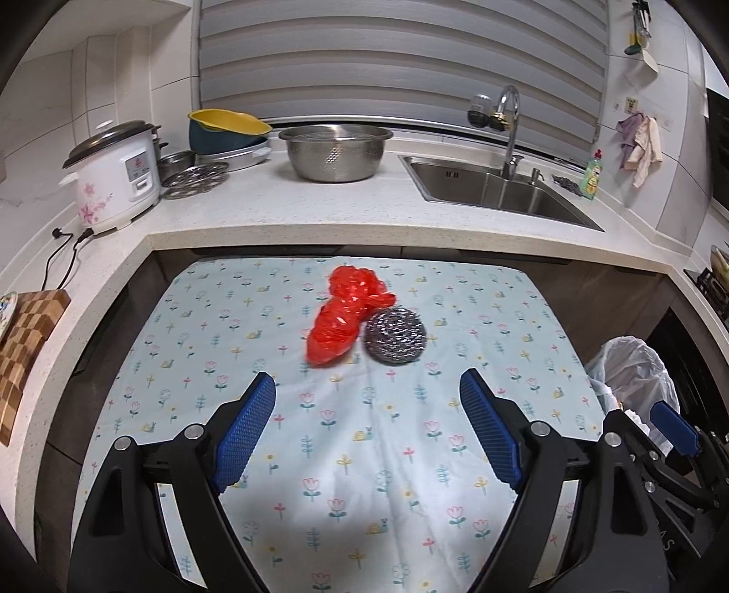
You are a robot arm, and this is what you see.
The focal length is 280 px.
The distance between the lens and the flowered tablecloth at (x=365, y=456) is 238 mm.
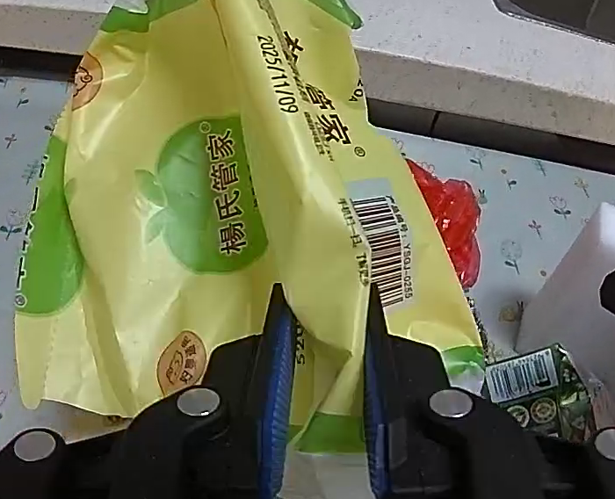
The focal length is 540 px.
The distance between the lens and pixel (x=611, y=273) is 218 mm.
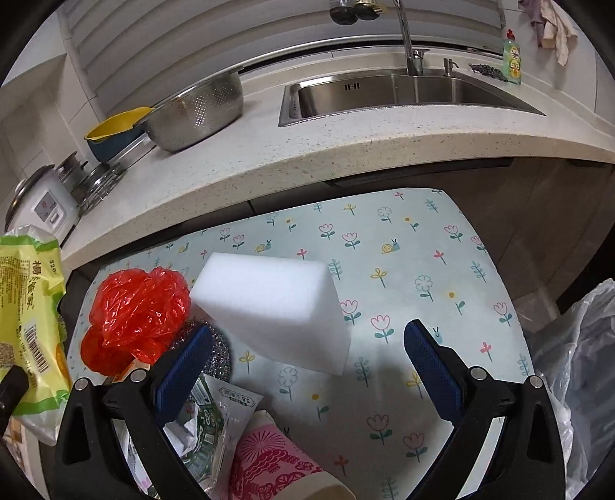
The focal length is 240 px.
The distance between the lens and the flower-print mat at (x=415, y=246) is 212 mm.
